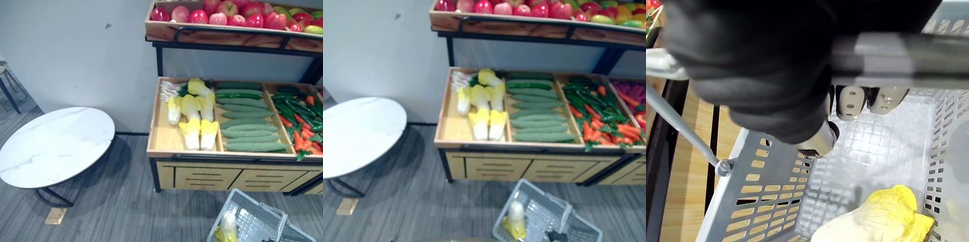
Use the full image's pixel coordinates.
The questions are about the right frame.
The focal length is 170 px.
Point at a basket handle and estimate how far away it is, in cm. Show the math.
Pixel: (937, 61)
Opposite edges: (917, 87), (920, 34)
Span in the image = sqrt((920 - 917)^2 + (87 - 34)^2) = 53 px
Real span ≈ 1.6 cm
Depth = focal length * real span / span in the image = 170 * 1.6 / 53 = 5.1 cm
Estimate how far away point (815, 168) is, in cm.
33.9
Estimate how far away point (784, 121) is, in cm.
6.1
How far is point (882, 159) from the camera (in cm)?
30.9
